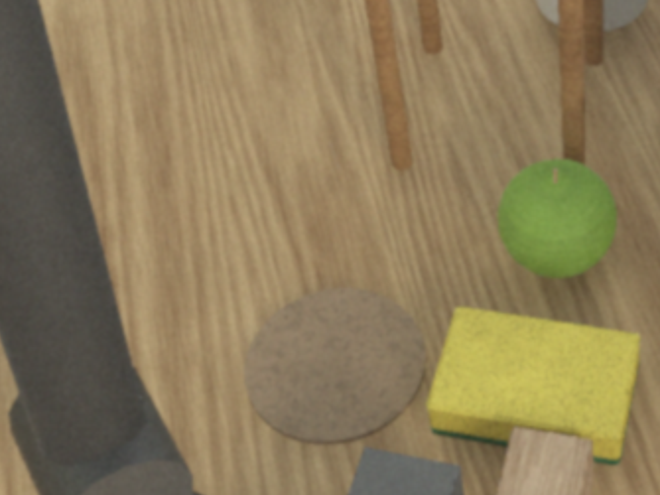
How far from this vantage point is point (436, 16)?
3.086ft

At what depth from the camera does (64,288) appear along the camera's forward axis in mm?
538

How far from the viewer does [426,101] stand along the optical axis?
938 mm

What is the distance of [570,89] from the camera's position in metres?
0.812

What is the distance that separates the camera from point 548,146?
0.899 m

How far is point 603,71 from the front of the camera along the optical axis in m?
0.933

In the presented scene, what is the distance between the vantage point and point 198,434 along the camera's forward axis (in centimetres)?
80.5

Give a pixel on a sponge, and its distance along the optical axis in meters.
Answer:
(534,381), 0.759 meters

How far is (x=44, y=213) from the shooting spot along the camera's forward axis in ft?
1.668
